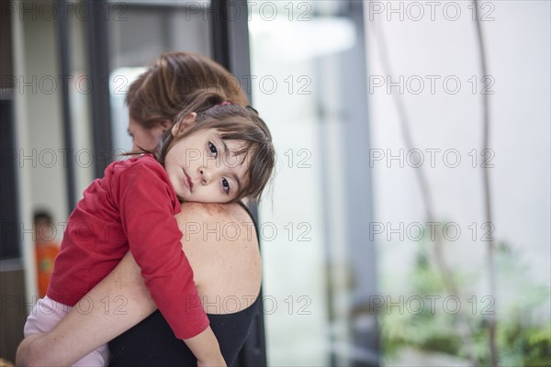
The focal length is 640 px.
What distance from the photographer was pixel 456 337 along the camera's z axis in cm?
210

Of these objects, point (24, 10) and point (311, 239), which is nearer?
point (311, 239)

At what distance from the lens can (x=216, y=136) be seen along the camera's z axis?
1.04 m

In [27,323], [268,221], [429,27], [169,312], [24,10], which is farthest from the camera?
[24,10]

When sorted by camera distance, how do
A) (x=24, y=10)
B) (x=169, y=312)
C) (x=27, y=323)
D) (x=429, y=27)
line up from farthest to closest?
1. (x=24, y=10)
2. (x=429, y=27)
3. (x=27, y=323)
4. (x=169, y=312)

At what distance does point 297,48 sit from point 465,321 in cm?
135

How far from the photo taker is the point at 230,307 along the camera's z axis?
103cm

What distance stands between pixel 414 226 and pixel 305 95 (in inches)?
33.8

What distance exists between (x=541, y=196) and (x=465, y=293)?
0.63 m

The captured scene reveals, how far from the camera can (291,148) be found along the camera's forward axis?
110 inches

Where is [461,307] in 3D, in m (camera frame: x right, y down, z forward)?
(0.60, 0.40, 2.06)

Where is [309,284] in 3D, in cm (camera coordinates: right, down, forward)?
(15, 47, 292)

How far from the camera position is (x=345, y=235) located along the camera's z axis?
9.75 feet

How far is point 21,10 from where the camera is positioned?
12.1 feet

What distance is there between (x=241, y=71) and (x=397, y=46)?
104 centimetres

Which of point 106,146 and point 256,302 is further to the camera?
point 106,146

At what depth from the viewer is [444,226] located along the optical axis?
7.14 ft

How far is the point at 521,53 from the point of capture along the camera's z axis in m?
1.48

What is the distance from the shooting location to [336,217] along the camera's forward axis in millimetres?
2961

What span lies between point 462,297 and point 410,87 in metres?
0.77

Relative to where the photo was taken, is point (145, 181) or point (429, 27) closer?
point (145, 181)

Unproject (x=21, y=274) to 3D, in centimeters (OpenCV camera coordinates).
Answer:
(-140, 50, 351)

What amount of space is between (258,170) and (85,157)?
11.4ft
